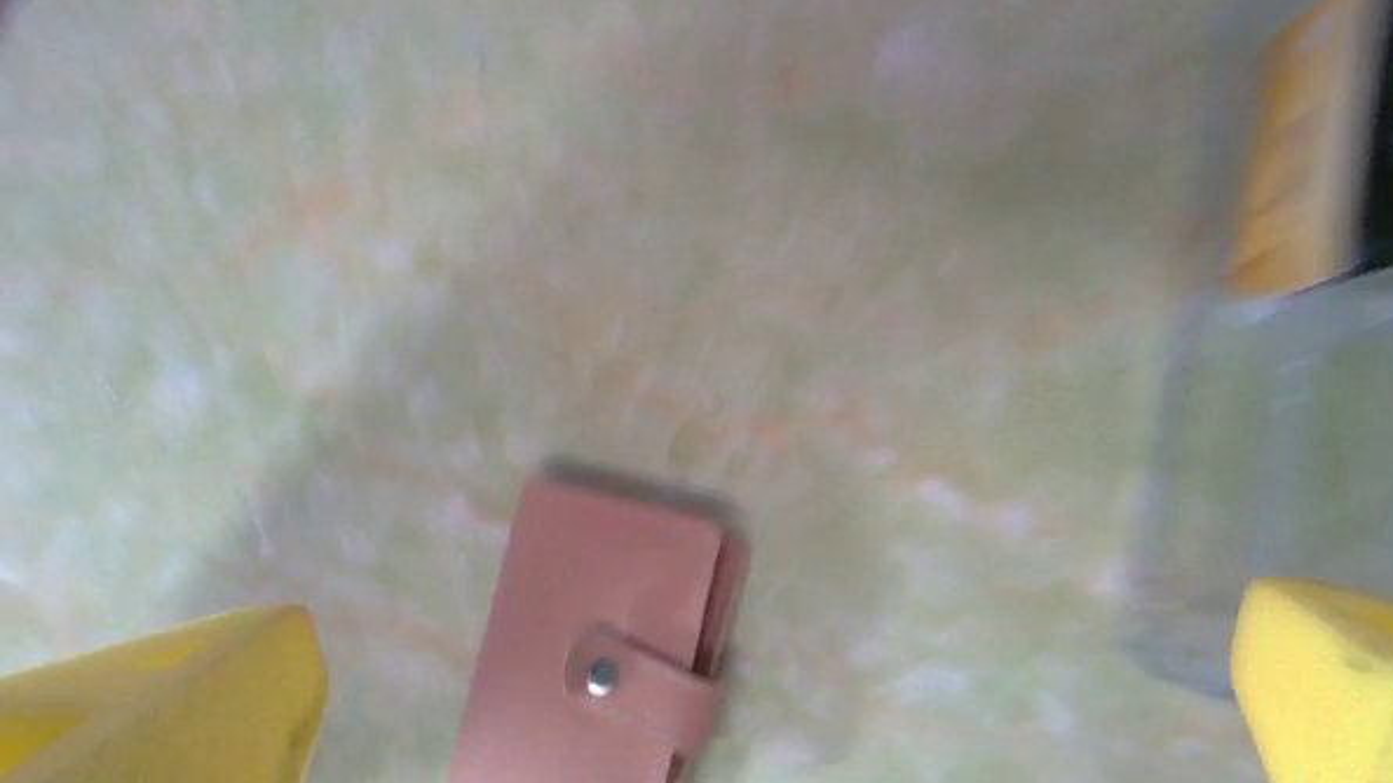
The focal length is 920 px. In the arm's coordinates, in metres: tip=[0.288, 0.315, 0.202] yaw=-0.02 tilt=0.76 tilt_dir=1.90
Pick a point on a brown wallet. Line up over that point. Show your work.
Brown wallet: pixel (596, 688)
Spot straight below the gripper: (974, 562)
Error right in the image ~ -0.116 m
Error up in the image ~ -0.036 m
Image right, in the arm's axes = (cos(yaw), sin(yaw)) = (cos(-0.02), sin(-0.02)) = (1.000, -0.020)
Image up, in the arm's axes = (-sin(yaw), cos(yaw)) = (0.020, 1.000)
Move = error right * image right + error up * image up = -0.116 * (1.000, -0.020) + (-0.036) * (0.020, 1.000) = (-0.117, -0.034) m
Goal = tip + move = (0.288, 0.315) + (-0.117, -0.034) = (0.171, 0.281) m
Distance to move = sqrt((-0.117)**2 + (-0.034)**2) = 0.122 m
Lined up to begin with (within 0.02 m)? 0.122 >= 0.02, so no
